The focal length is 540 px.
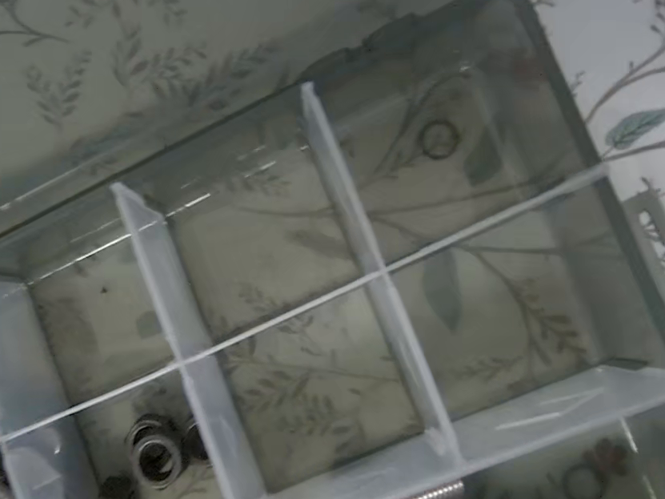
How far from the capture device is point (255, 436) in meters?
0.23

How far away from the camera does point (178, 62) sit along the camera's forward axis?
24.4cm

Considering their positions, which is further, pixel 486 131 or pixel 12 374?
pixel 486 131

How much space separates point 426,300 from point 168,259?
0.354 feet

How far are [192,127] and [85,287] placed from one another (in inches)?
3.31

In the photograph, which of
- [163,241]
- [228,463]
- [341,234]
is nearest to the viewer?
[228,463]

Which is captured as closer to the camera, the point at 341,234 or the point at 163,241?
the point at 163,241

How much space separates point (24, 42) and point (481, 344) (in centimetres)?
24.3

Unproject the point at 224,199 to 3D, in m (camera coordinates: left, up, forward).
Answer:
(0.049, 0.021, 0.237)

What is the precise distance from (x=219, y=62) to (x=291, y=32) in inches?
1.32

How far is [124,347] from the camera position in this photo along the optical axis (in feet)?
0.75

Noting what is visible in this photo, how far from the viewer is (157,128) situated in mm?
241

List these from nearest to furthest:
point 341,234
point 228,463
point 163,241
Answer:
point 228,463
point 163,241
point 341,234

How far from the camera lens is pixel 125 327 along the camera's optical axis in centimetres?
23.0

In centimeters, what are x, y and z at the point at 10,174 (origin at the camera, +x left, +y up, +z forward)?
(15.3, 3.4, 23.7)

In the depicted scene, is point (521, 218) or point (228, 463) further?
point (521, 218)

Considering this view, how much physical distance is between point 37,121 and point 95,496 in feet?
0.54

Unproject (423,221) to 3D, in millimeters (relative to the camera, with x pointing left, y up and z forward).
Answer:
(-35, 10, 237)

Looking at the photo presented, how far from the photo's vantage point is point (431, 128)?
24.1cm

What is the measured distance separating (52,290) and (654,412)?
0.808 ft

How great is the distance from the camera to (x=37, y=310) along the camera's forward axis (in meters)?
0.23

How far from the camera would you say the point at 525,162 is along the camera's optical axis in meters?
0.24

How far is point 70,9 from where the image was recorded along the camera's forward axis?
0.807ft
